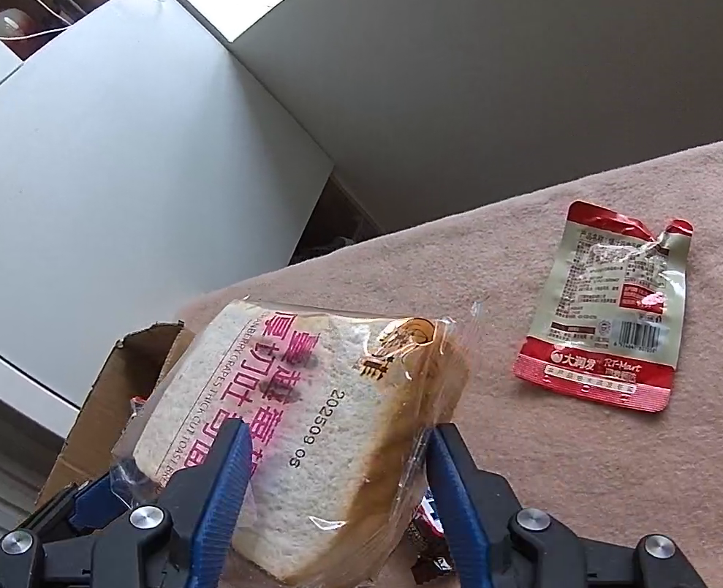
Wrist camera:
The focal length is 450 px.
* **estimated depth of the white cabinet at (1,149):** 389 mm
* **camera-to-spot at pixel (505,167) distance:** 755 mm
* **range the spot at pixel (20,126) to the white cabinet at (1,149):** 41 mm
* **the spot at pixel (581,398) depth (from camera):** 179 mm
* **camera-to-spot at pixel (500,1) distance:** 525 mm
* **the spot at pixel (316,371) camera depth:** 128 mm
* **more remote of the spot at pixel (487,197) and the spot at pixel (281,524):** the spot at pixel (487,197)
* **the spot at pixel (20,126) distance from lens:** 410 mm
